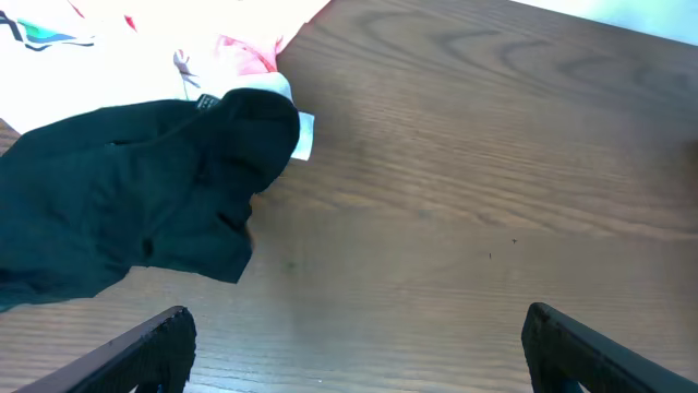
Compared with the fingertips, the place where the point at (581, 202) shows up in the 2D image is higher.
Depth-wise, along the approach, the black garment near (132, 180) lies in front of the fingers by 0.199 m.
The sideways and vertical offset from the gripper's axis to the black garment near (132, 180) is 0.183 m to the left and 0.045 m down.
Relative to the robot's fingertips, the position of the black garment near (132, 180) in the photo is higher.
